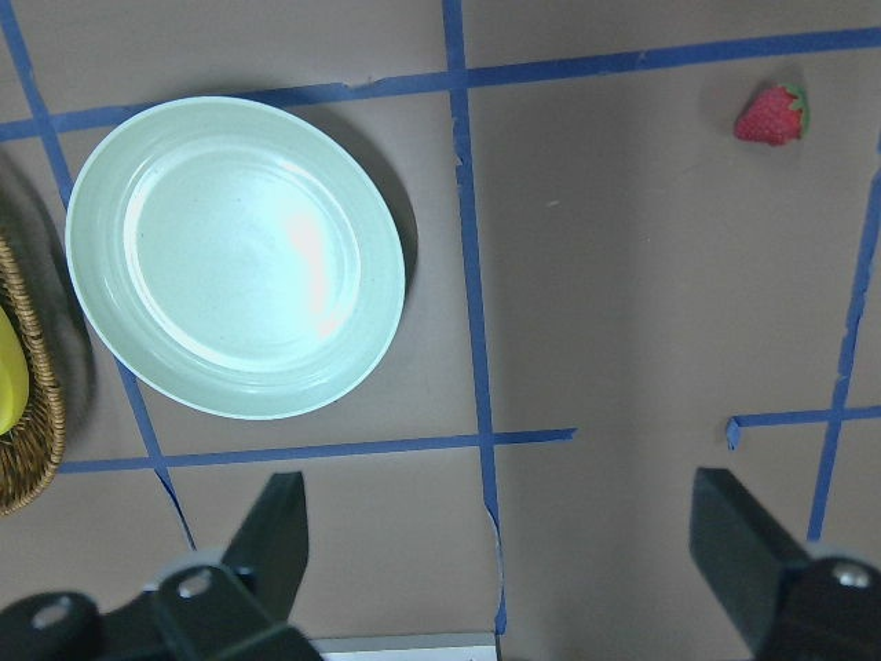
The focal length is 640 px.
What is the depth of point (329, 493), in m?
0.471
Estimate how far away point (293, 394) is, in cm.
41.5
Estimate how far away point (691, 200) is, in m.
0.374
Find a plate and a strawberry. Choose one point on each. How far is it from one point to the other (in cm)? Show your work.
Plate: pixel (237, 260), depth ≈ 39.0 cm
Strawberry: pixel (775, 117), depth ≈ 32.9 cm
Offset in the image plane ≈ 30.3 cm
Depth offset = 39.0 - 32.9 = 6.1 cm
Total distance = √(offset in the image plane² + depth offset²) = √(30.3² + 6.1²) = 30.9 cm
